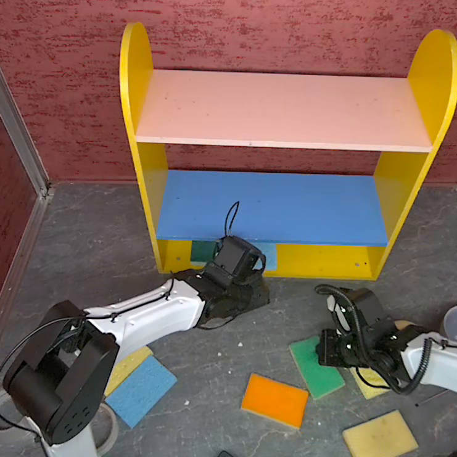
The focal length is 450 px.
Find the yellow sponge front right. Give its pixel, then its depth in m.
(373, 443), 0.805 m
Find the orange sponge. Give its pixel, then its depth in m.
(274, 400), 0.856 m
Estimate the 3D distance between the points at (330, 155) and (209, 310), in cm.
68.9
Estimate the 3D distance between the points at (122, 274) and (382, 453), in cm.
65.6
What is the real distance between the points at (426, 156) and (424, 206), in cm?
49.3
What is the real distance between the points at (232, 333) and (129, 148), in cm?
44.6
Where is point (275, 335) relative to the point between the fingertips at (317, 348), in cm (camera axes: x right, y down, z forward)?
-8.3, -1.9, 3.4
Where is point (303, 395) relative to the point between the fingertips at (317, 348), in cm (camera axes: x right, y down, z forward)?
-3.9, 7.4, -5.6
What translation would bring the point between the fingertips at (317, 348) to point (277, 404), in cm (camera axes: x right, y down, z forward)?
-8.9, 8.8, -6.6
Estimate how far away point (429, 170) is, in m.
0.77
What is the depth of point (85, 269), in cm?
105.9
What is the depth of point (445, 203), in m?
1.21
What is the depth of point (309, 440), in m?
0.82
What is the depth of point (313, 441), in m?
0.82
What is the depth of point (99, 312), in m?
0.52
